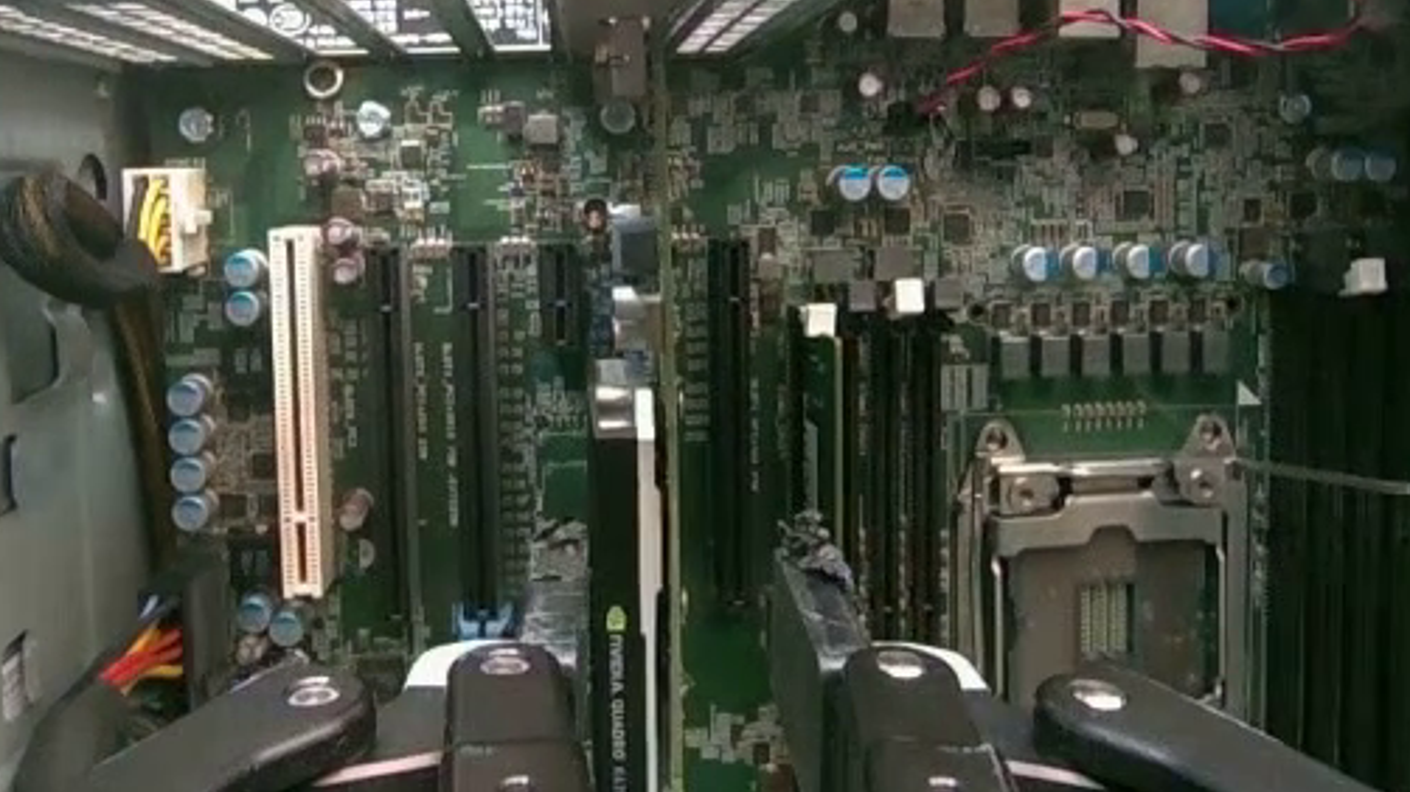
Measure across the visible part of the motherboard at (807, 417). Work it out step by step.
True size: about 27.3 cm
Opposite edges: (175, 521), (1270, 342)
Size in pixels = sqrt((1270 - 175)^2 + (521 - 342)^2) = 1110 px
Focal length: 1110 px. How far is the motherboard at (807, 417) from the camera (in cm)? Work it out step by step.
Depth = focal length * true size / size in pixels = 1110 * 27.3 / 1110 = 27.3 cm
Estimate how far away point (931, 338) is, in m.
0.27
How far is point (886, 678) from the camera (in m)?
0.10
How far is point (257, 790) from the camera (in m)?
0.09
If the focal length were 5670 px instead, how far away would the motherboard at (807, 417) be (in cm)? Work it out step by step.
Depth = focal length * true size / size in pixels = 5670 * 27.3 / 1110 = 139.5 cm
